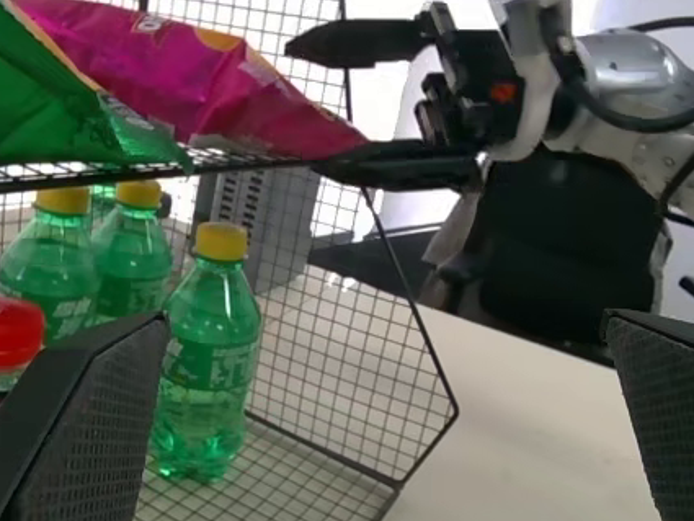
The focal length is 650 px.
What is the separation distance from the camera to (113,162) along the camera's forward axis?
0.669 feet

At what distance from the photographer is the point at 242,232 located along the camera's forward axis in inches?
13.97

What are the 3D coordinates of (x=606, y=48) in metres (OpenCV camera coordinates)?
(0.133, -0.109, 0.331)

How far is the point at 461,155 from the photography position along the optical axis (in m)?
0.33

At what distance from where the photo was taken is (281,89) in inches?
11.15

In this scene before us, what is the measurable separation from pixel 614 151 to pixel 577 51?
0.07m

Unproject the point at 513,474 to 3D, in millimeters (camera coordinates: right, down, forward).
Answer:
(122, 157, 469)

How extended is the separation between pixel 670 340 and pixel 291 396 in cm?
43.3

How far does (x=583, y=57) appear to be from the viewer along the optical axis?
0.32 metres

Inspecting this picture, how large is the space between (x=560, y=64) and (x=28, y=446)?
0.981 ft

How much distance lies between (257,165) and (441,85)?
11.6 cm

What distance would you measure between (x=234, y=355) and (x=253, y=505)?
0.315ft

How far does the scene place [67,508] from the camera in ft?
0.21

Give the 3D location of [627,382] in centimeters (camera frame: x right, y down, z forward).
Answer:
(4.3, 1.9, 9.8)

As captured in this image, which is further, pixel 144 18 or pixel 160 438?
pixel 160 438

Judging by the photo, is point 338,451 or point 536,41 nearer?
point 536,41

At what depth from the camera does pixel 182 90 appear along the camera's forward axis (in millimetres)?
269

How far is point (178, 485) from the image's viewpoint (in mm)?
377

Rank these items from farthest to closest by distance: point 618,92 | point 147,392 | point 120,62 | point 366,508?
point 366,508
point 618,92
point 120,62
point 147,392

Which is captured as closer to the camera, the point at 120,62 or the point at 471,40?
the point at 120,62

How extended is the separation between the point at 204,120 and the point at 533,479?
355mm

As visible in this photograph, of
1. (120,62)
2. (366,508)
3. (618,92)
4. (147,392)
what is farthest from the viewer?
(366,508)

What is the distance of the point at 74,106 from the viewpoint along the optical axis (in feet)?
0.56
